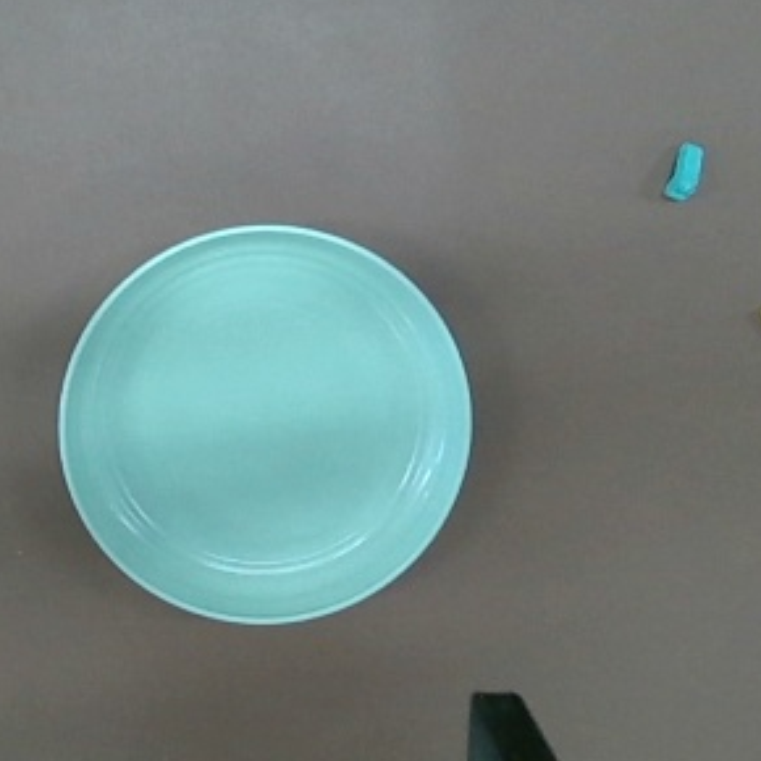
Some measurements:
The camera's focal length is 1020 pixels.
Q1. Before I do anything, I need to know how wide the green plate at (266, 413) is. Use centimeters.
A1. About 19.4 cm.

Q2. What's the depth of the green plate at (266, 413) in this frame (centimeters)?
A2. About 50.4 cm.

